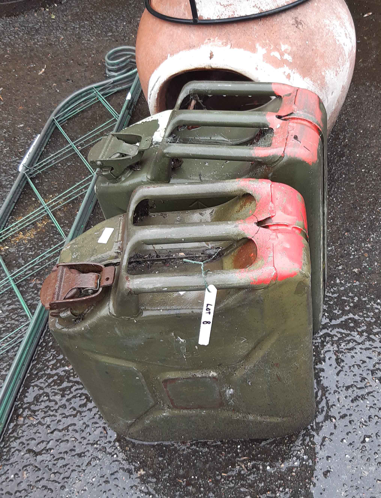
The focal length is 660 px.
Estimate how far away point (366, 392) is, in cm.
110.0
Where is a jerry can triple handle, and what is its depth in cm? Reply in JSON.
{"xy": [202, 234], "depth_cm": 79.2}
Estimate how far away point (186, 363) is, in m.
0.881
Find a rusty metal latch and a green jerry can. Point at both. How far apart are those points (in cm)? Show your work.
Rusty metal latch: pixel (76, 284), depth ≈ 82.2 cm
Green jerry can: pixel (186, 322), depth ≈ 82.1 cm
Offset across the image ≈ 14.6 cm
Depth offset = 82.2 − 82.1 = 0.1 cm
Straight-line distance = √(offset across the image² + depth offset²) = √(14.6² + 0.1²) = 14.6 cm
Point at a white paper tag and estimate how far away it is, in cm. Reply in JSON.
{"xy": [207, 315], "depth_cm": 79.8}
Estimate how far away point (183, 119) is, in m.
0.921
